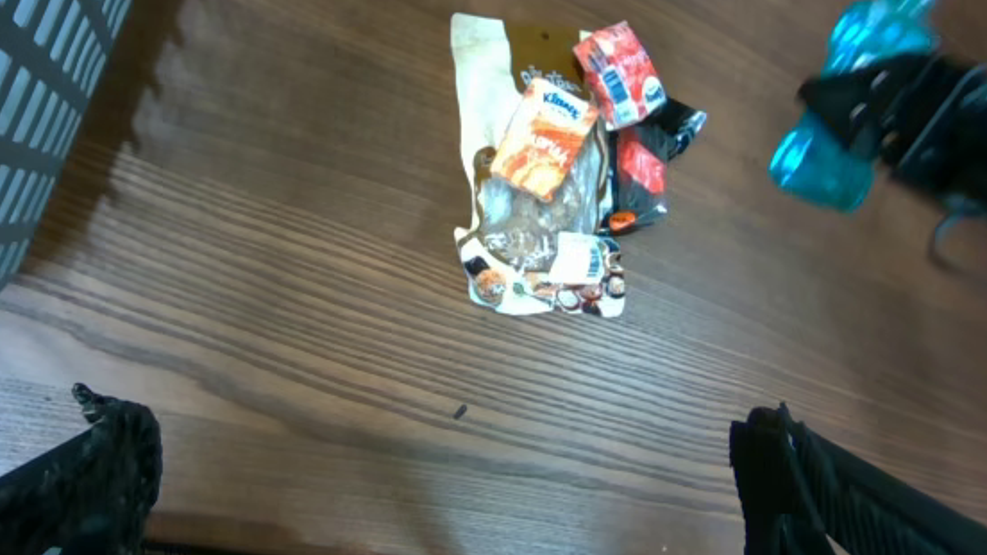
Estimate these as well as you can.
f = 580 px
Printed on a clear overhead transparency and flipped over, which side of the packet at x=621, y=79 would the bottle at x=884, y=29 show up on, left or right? Left
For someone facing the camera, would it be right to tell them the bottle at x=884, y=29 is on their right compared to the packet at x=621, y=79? No
